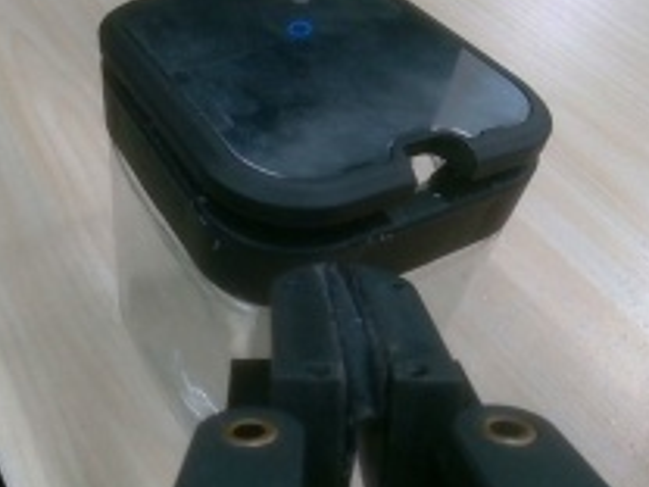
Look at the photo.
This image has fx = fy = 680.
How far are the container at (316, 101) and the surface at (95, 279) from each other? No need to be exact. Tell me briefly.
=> The distance from the container at (316, 101) to the surface at (95, 279) is 11 cm.
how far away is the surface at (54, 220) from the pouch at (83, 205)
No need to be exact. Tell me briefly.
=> I can't tell, because I don't see any pouch.
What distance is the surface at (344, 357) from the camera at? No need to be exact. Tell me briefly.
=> Seen from the camera, the surface at (344, 357) lies at a depth of 8 cm.
